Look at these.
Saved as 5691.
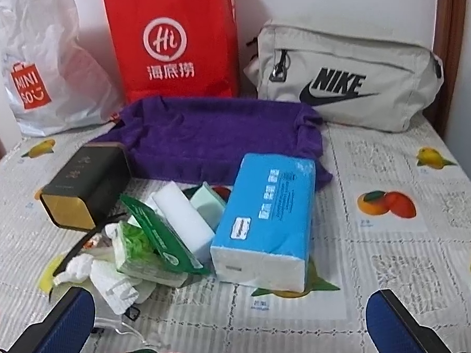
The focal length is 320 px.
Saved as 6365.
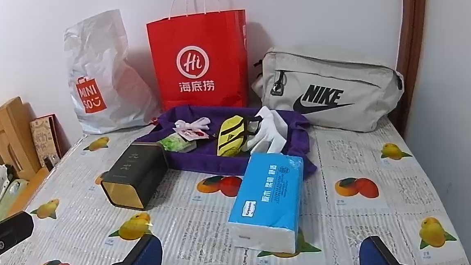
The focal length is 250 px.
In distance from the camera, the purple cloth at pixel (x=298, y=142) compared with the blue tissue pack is farther.
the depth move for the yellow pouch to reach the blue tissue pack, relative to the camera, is closer
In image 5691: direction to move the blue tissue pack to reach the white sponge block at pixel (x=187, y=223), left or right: left
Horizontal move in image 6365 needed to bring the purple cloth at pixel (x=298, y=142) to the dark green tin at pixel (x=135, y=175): left.
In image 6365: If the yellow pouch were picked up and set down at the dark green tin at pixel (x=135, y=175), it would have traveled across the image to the left.
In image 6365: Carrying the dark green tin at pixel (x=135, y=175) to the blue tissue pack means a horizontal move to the right in the frame.
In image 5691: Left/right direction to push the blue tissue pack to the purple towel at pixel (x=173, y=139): left.
